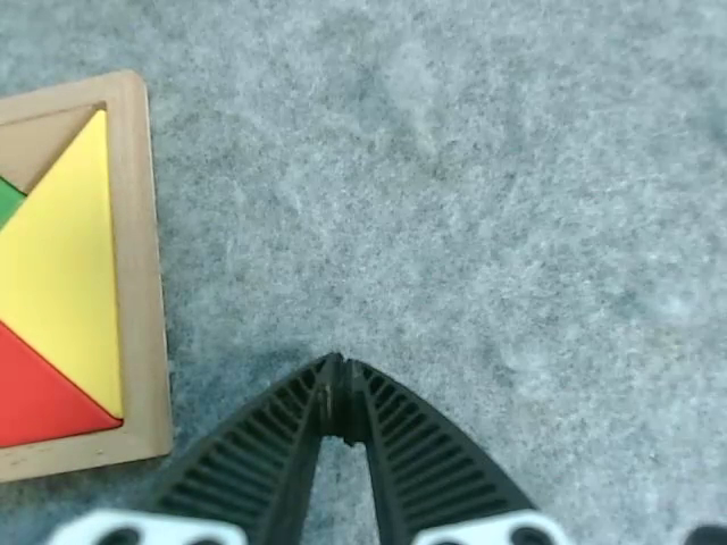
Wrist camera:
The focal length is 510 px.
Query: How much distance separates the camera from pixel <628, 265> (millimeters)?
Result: 143
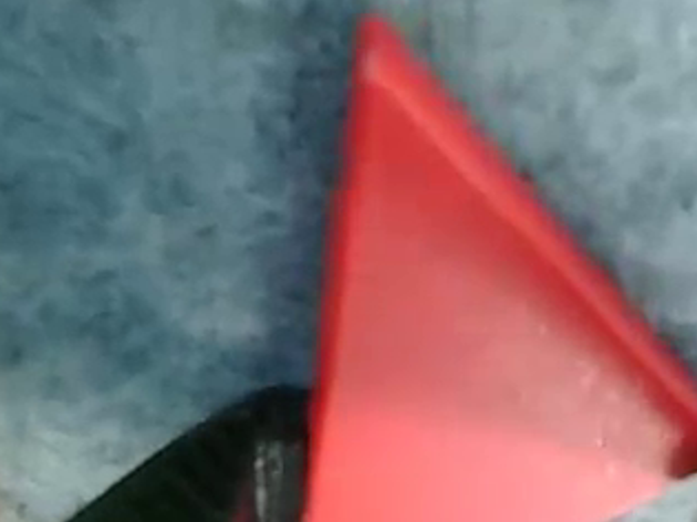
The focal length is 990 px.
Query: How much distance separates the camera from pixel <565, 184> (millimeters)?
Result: 95
